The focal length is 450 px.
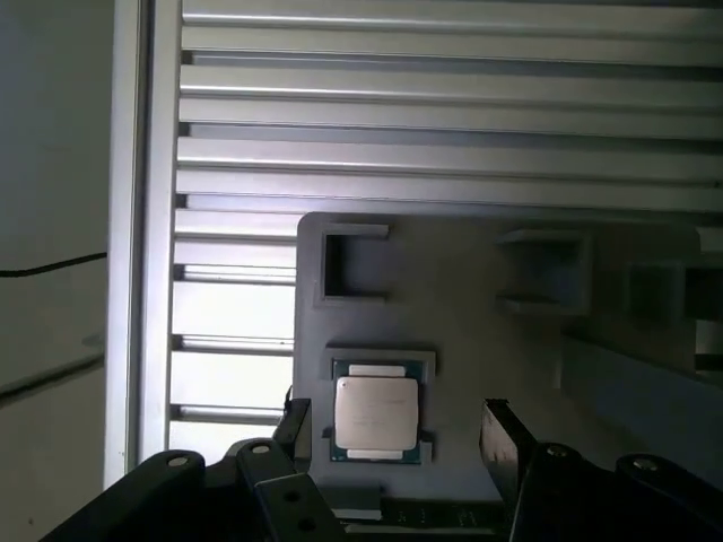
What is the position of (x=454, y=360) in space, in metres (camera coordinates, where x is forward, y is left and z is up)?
(0.240, -0.050, -0.045)

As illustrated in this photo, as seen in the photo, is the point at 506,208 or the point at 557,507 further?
the point at 506,208

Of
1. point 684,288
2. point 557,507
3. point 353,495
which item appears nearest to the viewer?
point 557,507

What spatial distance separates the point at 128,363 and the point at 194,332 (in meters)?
0.04

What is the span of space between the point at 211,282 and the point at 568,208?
202 millimetres

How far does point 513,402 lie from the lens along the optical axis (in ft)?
0.79

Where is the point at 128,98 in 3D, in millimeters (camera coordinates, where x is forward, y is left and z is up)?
(246, 130, 99)

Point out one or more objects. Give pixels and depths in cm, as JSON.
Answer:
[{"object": "cpu", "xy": [375, 414], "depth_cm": 22.7}]

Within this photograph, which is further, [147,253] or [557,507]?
[147,253]

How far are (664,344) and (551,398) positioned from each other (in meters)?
0.07

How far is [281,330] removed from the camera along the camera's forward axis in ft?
0.82

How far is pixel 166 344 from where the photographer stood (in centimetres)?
25.0

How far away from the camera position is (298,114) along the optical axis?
0.805ft

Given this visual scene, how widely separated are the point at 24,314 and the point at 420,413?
1220 mm

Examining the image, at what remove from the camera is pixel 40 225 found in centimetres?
109.1

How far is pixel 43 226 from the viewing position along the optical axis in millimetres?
1091

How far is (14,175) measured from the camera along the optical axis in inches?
42.95

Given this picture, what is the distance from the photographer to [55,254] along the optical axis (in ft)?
3.58
